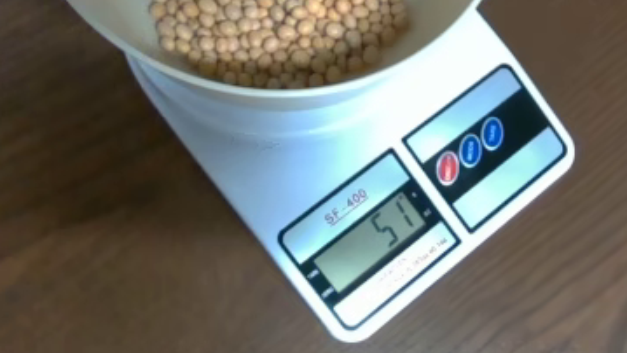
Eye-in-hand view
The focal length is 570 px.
### Camera distance of the spot at pixel [68, 233]?
A) 104.0 cm
B) 52.9 cm
C) 27.0 cm
C) 27.0 cm

### Range to the spot at pixel [27, 331]?
A) 62.8 cm
B) 25.9 cm
C) 40.4 cm
B) 25.9 cm

### How much distance separates the camera from the spot at pixel [402, 336]?
A) 15.4 cm
B) 45.3 cm
C) 77.7 cm
D) 26.4 cm
D) 26.4 cm

### Find the depth of the spot at pixel [505, 214].
A) 12.1 cm
B) 26.5 cm
B) 26.5 cm

### If I'm looking through this camera, how far away is the spot at pixel [479, 222]?
A) 26.3 cm
B) 13.0 cm
A) 26.3 cm

### The spot at pixel [27, 331] from the spot at pixel [505, 214], distance?
A) 22.4 cm
B) 37.7 cm
A) 22.4 cm

### Now find how far the spot at pixel [402, 336] is from the spot at pixel [68, 233].
A) 16.2 cm
B) 7.8 cm
C) 3.7 cm
D) 33.5 cm
A) 16.2 cm

